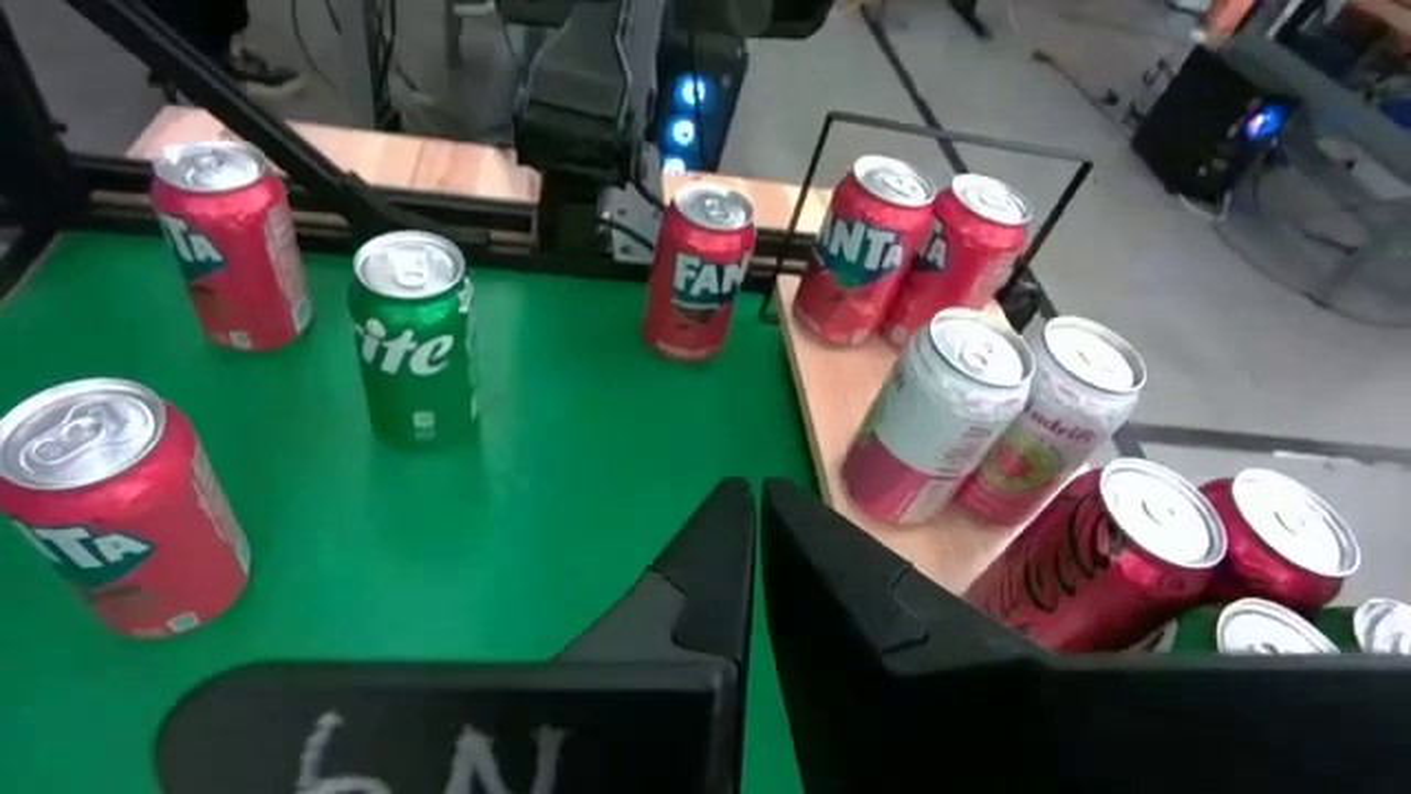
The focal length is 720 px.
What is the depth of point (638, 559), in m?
0.419
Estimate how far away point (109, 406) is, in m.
0.283
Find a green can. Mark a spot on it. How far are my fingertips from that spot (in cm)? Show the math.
Where the fingertips would meet: at (770, 512), depth ~ 10.9 cm
Green can: at (408, 294), depth ~ 35.6 cm
Forward = object depth - fingertip depth = 35.6 - 10.9 = 24.7 cm
Right of the fingertips ~ -15.6 cm
Down from the fingertips ~ -6.6 cm
Straight-line distance = sqrt(forward**2 + right**2 + down**2) = sqrt(24.7**2 + (-15.6)**2 + (-6.6)**2) = 30.0 cm
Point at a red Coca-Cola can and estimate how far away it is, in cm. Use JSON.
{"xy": [1105, 570], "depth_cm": 29.1}
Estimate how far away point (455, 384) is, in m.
0.407
